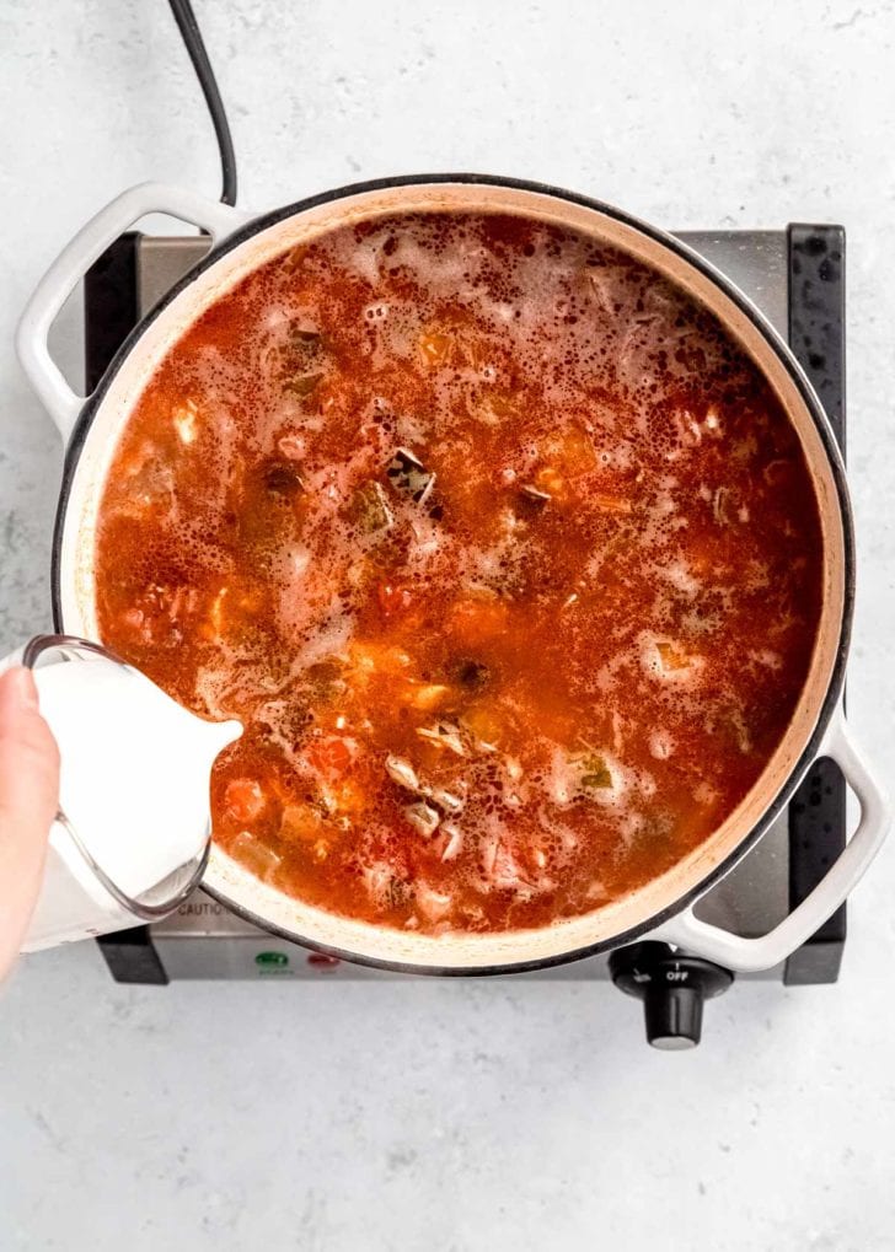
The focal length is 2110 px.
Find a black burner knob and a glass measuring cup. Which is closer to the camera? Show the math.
Black burner knob: pixel (668, 990), depth ~ 79.2 cm
Glass measuring cup: pixel (119, 793), depth ~ 64.5 cm
Depths: 64.5 < 79.2
Closer to the camera: glass measuring cup
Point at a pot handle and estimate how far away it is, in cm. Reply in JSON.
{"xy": [78, 268], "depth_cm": 73.8}
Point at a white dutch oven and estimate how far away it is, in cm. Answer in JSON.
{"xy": [739, 320], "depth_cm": 75.0}
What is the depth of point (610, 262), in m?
0.770
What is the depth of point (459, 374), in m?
0.777
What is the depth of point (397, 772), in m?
0.779
